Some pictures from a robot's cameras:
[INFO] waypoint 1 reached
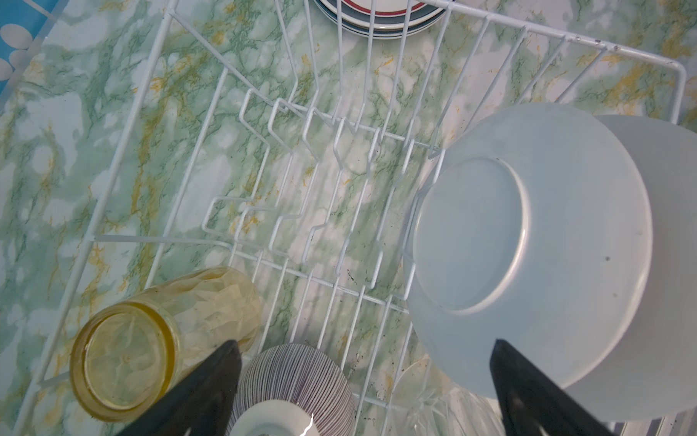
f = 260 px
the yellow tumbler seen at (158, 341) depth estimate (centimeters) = 16.1
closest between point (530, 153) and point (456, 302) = point (530, 153)
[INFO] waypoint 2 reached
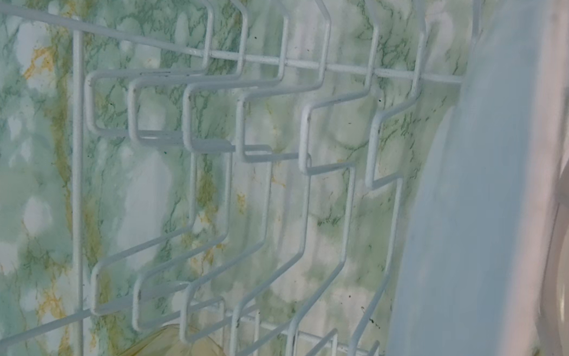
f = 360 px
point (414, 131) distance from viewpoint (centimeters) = 19.6
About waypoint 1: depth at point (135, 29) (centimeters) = 29.8
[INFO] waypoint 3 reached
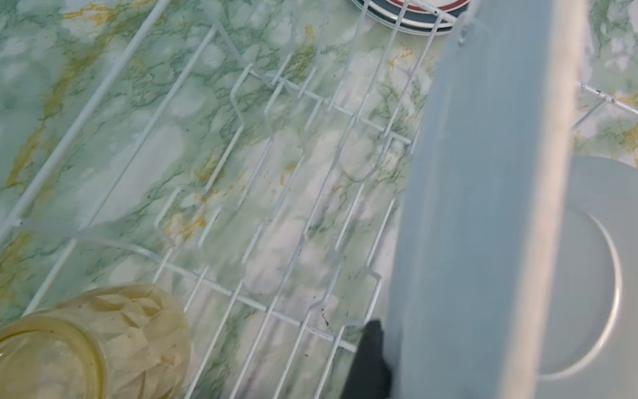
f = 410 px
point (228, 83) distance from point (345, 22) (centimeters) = 11.6
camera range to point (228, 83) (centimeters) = 35.3
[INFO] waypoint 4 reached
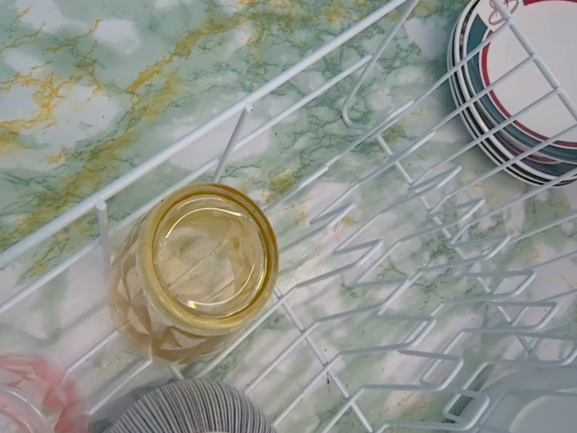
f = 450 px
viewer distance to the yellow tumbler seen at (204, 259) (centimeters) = 19.0
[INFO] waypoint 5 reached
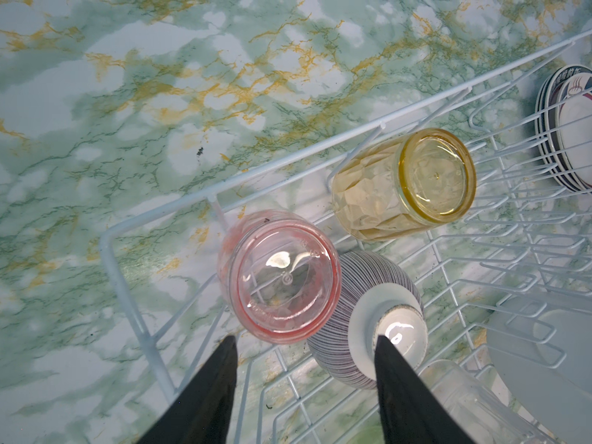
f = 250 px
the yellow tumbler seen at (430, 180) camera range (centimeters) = 16.3
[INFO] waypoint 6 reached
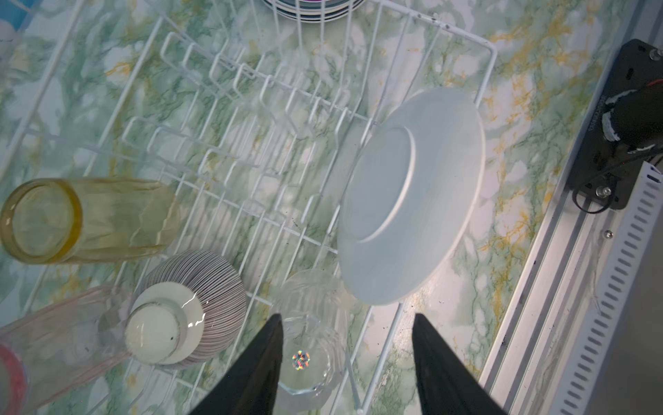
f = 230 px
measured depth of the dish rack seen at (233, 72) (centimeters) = 30.2
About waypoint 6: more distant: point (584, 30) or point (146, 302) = point (584, 30)
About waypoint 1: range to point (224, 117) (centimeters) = 28.6
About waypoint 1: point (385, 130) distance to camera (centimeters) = 27.2
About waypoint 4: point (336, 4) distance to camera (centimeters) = 41.7
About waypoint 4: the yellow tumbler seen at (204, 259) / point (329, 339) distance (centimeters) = 17.2
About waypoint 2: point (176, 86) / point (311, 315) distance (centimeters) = 16.8
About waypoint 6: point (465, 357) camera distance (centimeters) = 28.4
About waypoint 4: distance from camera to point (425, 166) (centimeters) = 41.5
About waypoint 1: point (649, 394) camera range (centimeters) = 11.3
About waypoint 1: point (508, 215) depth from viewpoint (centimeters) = 13.5
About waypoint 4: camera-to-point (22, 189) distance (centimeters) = 26.4
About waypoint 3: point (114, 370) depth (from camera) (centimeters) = 22.2
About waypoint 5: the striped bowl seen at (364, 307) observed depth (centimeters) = 19.4
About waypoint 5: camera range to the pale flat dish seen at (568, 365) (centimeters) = 23.6
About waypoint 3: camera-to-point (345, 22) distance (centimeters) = 36.3
